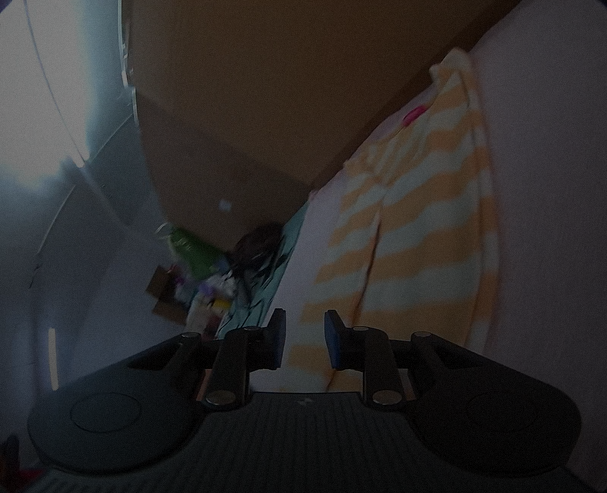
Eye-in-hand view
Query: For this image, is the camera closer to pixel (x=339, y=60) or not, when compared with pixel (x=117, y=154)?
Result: yep
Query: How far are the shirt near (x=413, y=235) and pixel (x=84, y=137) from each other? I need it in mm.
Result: 1656mm
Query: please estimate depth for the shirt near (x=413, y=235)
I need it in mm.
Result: 211mm
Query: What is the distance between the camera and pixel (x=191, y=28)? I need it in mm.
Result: 340mm
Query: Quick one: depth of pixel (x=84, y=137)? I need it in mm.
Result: 1097mm
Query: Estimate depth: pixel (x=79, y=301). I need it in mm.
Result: 1942mm
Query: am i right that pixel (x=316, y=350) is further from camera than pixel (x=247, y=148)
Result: nope
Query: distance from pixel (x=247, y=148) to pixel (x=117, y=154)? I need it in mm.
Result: 1706mm
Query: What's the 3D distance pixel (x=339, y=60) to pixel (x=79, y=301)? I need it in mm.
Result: 2764mm
